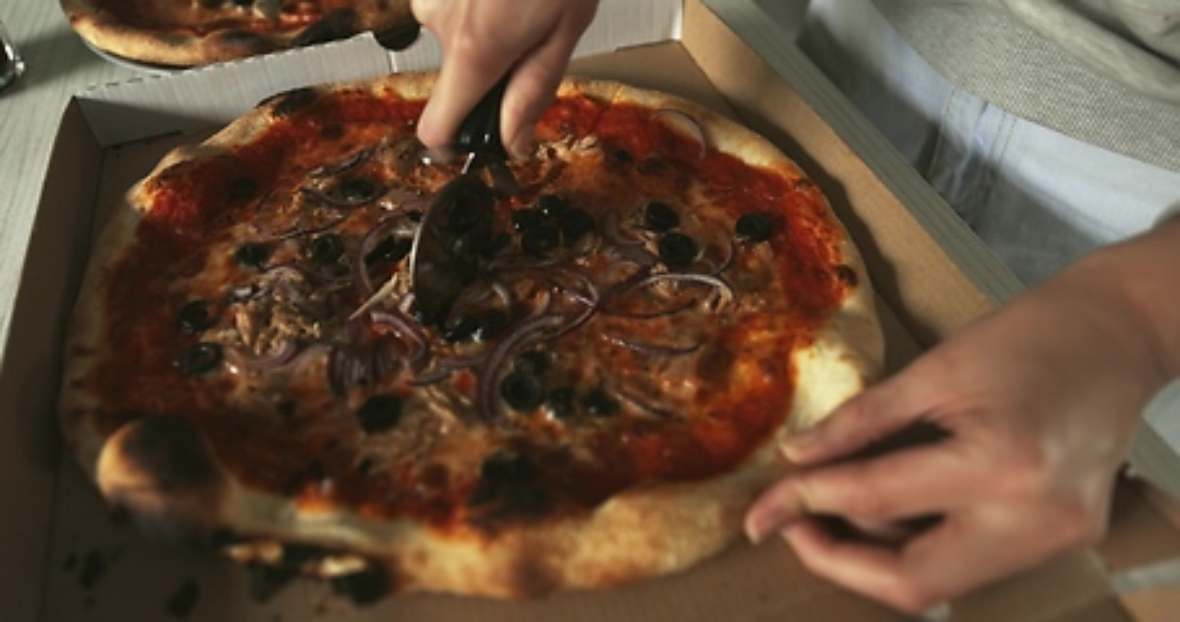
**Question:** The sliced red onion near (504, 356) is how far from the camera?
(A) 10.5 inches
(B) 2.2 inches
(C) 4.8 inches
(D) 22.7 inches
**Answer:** (D) 22.7 inches

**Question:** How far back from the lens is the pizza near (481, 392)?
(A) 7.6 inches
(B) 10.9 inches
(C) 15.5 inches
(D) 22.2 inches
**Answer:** (D) 22.2 inches

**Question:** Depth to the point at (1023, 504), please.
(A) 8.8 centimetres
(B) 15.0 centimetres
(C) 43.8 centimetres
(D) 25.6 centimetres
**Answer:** (C) 43.8 centimetres

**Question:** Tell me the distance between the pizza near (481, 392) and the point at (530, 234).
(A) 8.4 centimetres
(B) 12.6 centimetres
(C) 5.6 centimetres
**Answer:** (A) 8.4 centimetres

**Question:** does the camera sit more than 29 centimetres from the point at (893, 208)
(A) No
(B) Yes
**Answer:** (B) Yes

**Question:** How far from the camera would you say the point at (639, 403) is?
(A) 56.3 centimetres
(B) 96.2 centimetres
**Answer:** (A) 56.3 centimetres

